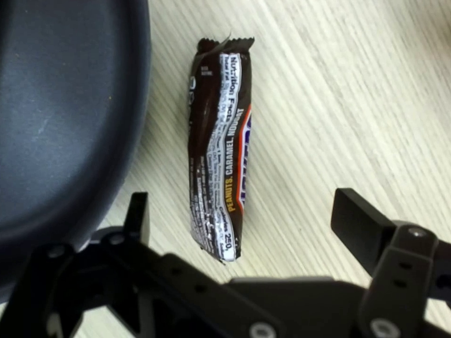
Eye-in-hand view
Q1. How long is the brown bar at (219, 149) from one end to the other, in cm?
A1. around 11.7 cm

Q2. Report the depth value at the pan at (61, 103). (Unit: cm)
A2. Roughly 20.6 cm.

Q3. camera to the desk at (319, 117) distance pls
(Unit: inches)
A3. 7.8 in or so.

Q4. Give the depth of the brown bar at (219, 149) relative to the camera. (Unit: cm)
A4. Approximately 18.6 cm.

